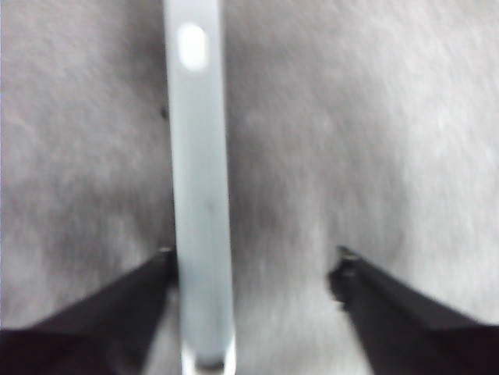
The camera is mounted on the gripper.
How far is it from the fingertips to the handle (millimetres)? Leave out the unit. 33
